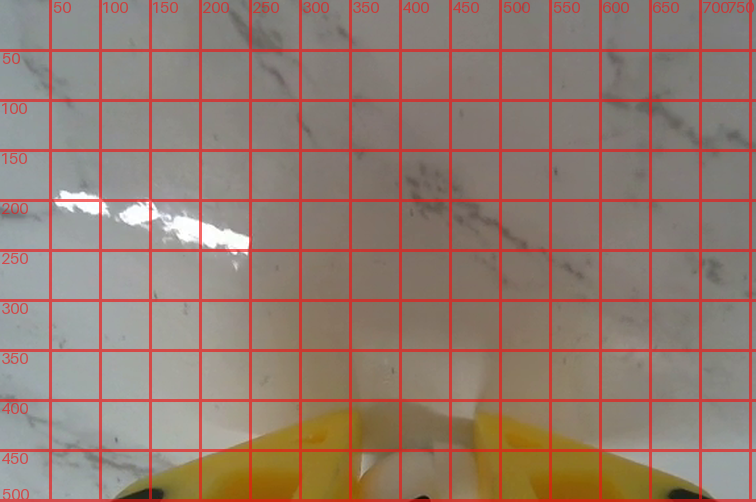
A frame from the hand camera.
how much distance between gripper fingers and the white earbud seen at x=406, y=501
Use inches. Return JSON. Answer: {"estimate_in": 0.5}
